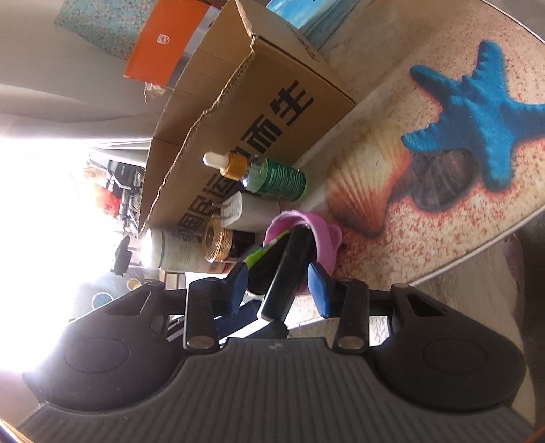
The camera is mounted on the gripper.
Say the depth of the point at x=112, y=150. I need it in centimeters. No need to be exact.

135 centimeters.

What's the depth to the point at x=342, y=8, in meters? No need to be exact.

0.26 meters.

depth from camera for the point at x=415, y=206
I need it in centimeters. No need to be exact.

16 centimeters.

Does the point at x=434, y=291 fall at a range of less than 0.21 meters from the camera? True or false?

True.

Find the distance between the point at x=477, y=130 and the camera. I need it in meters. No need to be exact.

0.13 meters.

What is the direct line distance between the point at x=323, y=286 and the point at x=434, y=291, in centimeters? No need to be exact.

10 centimeters.

